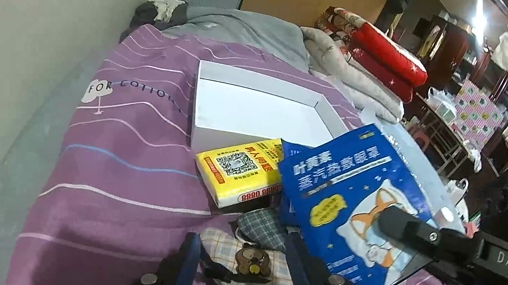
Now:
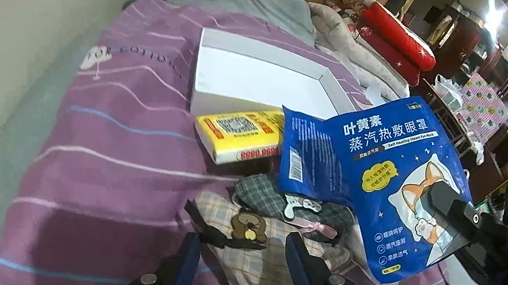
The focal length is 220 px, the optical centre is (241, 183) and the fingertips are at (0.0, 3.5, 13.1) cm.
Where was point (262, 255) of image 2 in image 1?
out of view
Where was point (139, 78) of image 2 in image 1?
[139, 114]
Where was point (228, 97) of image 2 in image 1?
[227, 132]
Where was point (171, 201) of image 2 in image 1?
[176, 238]
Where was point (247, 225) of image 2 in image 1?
[251, 260]
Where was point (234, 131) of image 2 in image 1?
[234, 172]
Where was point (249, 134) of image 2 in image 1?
[249, 174]
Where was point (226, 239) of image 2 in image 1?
[231, 274]
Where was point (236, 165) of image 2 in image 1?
[238, 206]
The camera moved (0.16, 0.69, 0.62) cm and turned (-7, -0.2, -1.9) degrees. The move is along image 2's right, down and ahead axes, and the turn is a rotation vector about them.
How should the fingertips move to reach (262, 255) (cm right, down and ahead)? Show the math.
Match in image 1: out of view, so can't triangulate
Estimated depth ≈ 12.5 cm
Right of the camera ≈ 1.3 cm
Down from the camera ≈ 4.3 cm
Offset = (right, down, depth) - fingertips = (1.3, 4.3, 12.5) - (0.0, 3.5, 13.1) = (1.3, 0.8, -0.6) cm
Between the fingers? yes
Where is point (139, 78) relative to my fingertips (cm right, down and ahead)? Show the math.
Match in image 1: (139, 114)
Lens distortion: too large to triangulate
Estimated depth ≈ 19.0 cm
Right of the camera ≈ -10.5 cm
Down from the camera ≈ -10.8 cm
Offset = (right, down, depth) - fingertips = (-10.5, -10.8, 19.0) - (0.0, 3.5, 13.1) = (-10.5, -14.3, 5.9) cm
Between the fingers? no
